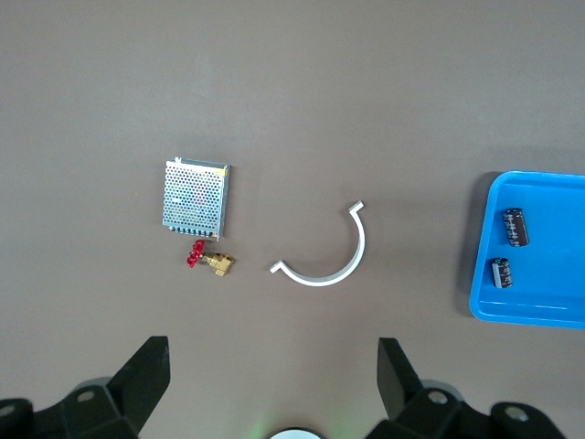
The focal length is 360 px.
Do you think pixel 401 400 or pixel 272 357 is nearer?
pixel 401 400

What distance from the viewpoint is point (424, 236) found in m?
0.625

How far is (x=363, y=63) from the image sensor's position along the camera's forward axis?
22.57 inches

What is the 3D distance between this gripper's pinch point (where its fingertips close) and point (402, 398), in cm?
6.6

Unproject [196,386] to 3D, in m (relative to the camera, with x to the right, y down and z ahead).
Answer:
(-0.198, 0.327, 0.707)

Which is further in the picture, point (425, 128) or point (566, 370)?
point (566, 370)

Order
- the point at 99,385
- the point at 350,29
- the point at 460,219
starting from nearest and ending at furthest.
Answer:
the point at 99,385
the point at 350,29
the point at 460,219

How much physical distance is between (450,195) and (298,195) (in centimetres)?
26.2

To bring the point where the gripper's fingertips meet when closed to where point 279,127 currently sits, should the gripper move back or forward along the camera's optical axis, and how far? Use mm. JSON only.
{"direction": "forward", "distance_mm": 436}

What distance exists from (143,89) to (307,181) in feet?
1.051

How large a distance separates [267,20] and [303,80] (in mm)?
108

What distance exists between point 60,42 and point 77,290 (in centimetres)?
44.1

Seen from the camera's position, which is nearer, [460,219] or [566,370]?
[460,219]

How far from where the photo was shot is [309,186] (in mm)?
617

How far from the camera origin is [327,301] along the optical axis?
65.8 cm

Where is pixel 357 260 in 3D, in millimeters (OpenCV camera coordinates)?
(109, 64, 618)

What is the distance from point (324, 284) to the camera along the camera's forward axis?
0.630 m

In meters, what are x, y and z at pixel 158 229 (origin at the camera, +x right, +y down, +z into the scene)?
(-0.250, 0.010, 0.645)

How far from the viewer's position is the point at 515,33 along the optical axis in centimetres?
55.4

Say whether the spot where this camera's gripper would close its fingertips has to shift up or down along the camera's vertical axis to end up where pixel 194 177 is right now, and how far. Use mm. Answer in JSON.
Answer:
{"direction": "up", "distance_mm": 138}

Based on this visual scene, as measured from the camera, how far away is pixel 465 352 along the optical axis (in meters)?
0.666

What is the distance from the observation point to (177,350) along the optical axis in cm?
69.3

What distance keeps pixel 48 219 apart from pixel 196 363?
38.9 centimetres

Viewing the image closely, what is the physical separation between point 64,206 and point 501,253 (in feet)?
2.601

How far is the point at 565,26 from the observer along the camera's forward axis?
55.0 cm

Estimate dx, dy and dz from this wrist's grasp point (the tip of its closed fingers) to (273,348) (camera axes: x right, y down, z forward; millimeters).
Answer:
(-32, 180, 518)

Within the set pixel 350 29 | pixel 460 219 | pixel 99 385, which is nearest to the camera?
pixel 99 385
